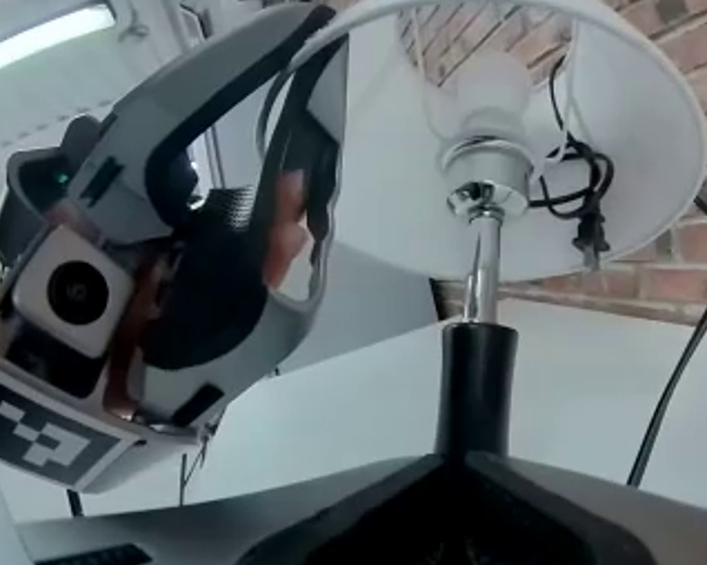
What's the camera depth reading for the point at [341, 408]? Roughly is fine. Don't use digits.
seventeen inches
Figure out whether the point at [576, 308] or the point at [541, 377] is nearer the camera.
the point at [541, 377]
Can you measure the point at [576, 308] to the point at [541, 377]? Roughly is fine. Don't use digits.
ten inches
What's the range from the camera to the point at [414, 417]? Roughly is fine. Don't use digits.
fourteen inches
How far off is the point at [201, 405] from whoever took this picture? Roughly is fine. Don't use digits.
four inches
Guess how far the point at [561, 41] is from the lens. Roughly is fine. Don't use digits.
fifteen inches
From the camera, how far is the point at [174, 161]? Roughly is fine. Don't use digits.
five inches
